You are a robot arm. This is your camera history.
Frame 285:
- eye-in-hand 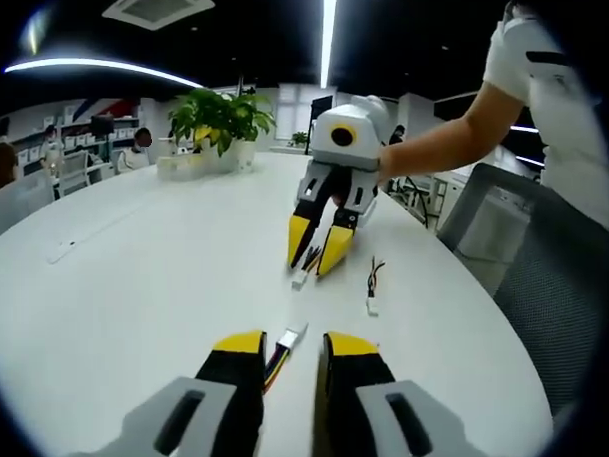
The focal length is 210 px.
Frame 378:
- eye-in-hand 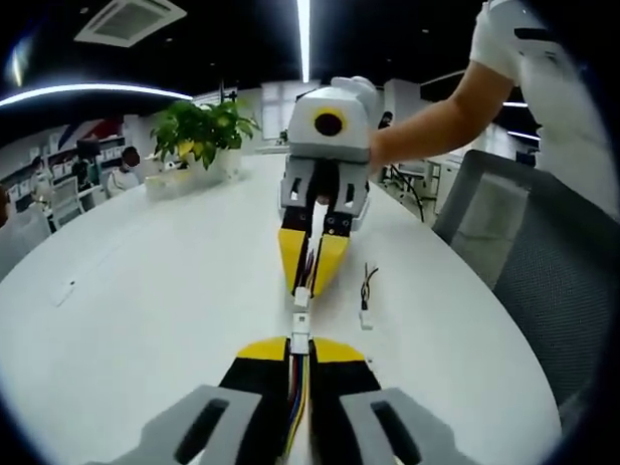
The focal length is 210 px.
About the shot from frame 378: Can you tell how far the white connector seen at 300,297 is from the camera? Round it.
14cm.
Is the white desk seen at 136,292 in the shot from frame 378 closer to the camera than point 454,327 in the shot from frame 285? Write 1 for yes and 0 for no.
0
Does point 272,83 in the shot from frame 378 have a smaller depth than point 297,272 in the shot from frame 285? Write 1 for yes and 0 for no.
0
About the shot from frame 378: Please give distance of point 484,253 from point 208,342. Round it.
41cm.
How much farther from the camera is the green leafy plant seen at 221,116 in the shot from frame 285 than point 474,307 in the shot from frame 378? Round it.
39cm.
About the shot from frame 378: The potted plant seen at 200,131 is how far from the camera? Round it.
53cm.
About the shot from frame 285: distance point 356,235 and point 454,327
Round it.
19cm.
